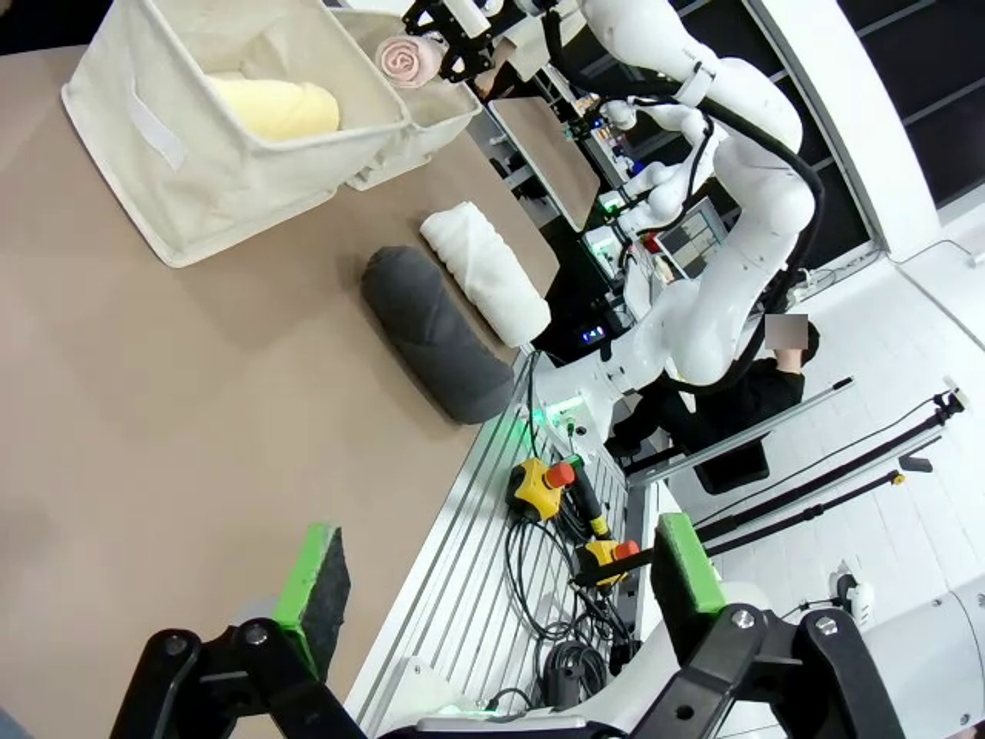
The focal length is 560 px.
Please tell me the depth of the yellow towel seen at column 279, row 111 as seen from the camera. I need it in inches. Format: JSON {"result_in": 18.3}
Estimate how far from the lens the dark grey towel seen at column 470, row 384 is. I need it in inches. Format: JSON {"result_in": 22.4}
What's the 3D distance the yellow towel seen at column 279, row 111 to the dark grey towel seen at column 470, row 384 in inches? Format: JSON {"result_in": 13.1}
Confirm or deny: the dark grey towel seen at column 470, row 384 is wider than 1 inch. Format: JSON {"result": true}
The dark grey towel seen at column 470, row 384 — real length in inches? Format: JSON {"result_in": 8.3}
